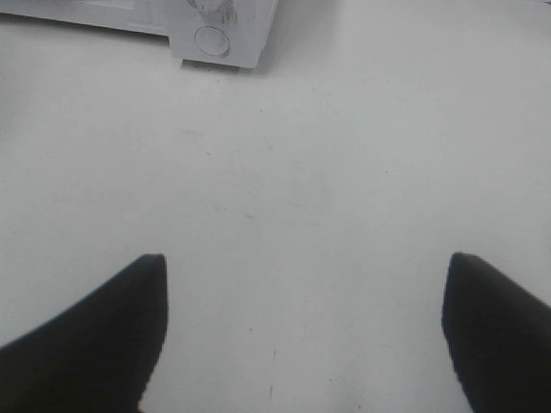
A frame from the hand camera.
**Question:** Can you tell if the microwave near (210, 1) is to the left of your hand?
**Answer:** yes

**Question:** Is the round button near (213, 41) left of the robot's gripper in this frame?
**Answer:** yes

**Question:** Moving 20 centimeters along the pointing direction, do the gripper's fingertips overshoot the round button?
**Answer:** no

